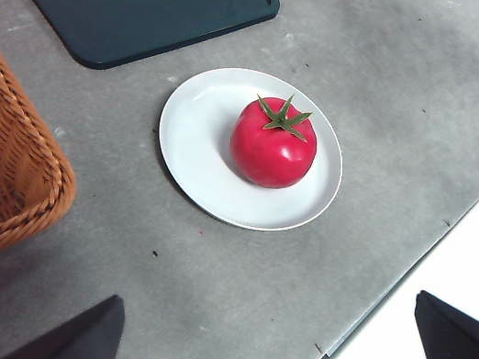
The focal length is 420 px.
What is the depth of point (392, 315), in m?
0.394
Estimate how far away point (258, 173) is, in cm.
37.9
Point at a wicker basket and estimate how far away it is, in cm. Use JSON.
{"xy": [22, 176], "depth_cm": 30.8}
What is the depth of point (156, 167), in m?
0.381
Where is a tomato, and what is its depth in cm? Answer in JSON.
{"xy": [273, 144], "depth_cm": 36.8}
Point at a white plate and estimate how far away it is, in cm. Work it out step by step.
Position in the image: (202, 111)
Opposite edges: (164, 106), (336, 192)
Size in pixels = √((336 - 164)² + (192 - 106)²) = 192 px
Actual size ≈ 18.7 cm
Distance from the camera = focal length × actual size / size in pixels = 420 × 18.7 / 192 = 40.9 cm
